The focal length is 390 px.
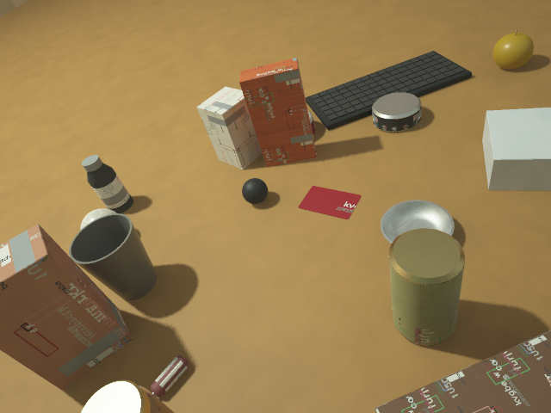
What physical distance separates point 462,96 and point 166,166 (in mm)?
587

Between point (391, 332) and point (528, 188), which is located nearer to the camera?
point (391, 332)

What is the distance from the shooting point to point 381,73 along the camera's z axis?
0.829m

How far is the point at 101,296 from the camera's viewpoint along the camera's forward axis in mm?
503

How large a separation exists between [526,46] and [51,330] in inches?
34.22

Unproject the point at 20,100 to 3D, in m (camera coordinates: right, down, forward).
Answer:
(-0.848, -0.353, 1.306)

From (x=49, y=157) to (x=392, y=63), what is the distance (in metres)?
0.839

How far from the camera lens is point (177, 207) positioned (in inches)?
27.37

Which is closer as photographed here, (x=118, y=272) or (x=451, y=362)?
(x=451, y=362)

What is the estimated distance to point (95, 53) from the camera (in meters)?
1.482

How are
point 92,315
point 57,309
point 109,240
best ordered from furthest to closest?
1. point 109,240
2. point 92,315
3. point 57,309

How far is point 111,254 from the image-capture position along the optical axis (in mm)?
489

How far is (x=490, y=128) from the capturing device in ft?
1.849

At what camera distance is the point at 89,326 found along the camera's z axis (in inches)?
18.36

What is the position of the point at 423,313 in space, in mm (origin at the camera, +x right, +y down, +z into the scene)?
(142, 103, 377)

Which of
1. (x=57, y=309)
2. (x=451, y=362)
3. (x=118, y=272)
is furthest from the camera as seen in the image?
(x=118, y=272)

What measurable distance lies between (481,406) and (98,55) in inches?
62.16

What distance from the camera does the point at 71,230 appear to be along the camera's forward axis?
2.369 ft

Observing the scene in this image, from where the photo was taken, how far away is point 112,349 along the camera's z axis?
504 millimetres

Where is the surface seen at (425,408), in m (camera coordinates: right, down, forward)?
(0.124, 0.167, 0.325)

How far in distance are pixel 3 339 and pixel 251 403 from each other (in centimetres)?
26.9

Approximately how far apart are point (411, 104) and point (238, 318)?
47.0 cm
